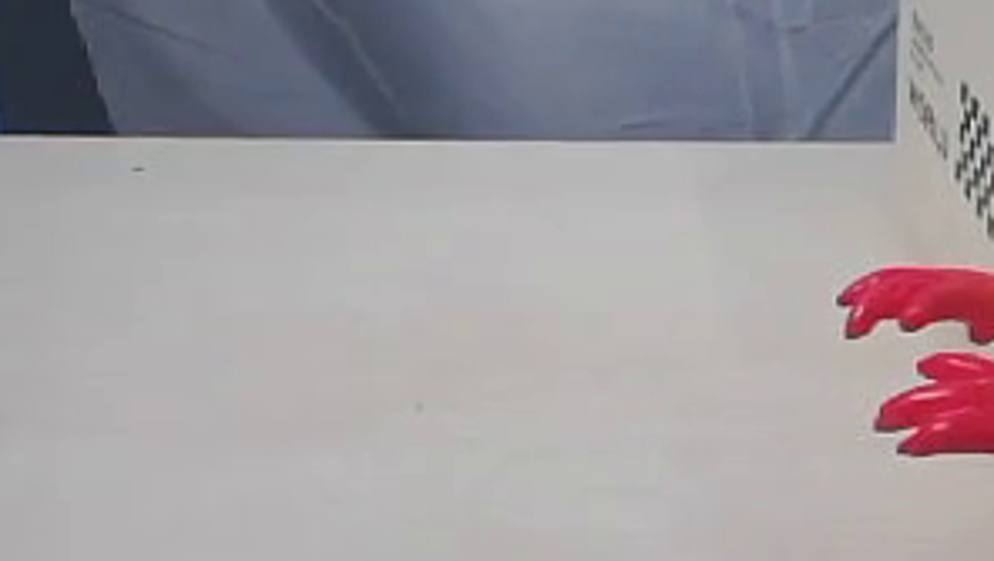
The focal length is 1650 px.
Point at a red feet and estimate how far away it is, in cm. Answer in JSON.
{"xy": [978, 404], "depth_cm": 35.3}
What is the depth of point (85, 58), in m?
1.014
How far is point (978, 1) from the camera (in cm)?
47.3
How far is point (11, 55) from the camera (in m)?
1.050
